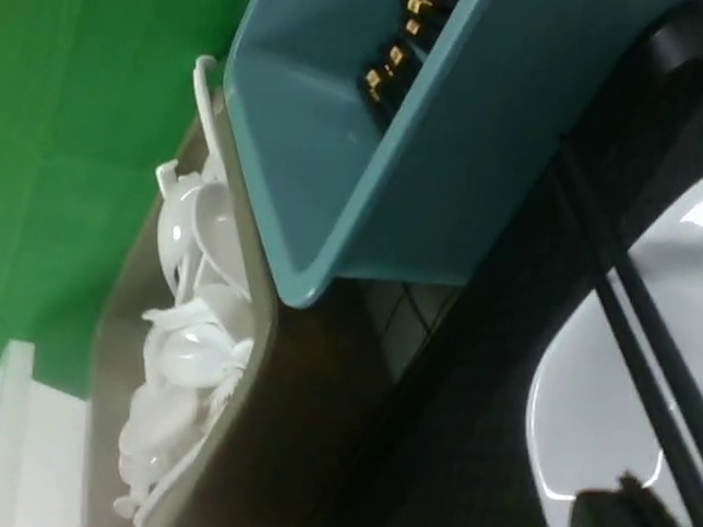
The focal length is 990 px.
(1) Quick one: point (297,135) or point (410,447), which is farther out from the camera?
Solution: Point (297,135).
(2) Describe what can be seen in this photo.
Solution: A container of white spoons sits next to a teal bin holding dark sticks with gold-colored ends, and a white dish with black sticks over it is on a dark surface to the right.
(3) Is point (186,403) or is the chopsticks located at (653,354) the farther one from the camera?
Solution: Point (186,403).
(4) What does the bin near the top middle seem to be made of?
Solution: It seems to be made of plastic.
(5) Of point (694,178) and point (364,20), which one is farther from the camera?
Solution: Point (364,20).
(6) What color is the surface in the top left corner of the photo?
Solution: Bright green
